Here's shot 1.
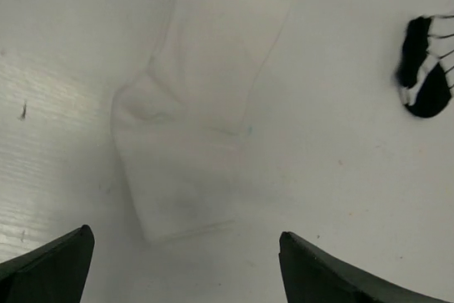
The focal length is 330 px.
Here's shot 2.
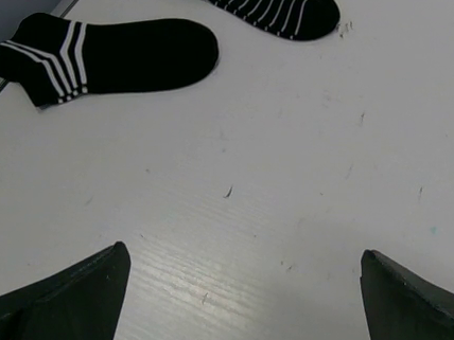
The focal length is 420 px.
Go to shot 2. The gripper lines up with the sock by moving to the left.
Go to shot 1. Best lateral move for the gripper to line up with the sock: right.
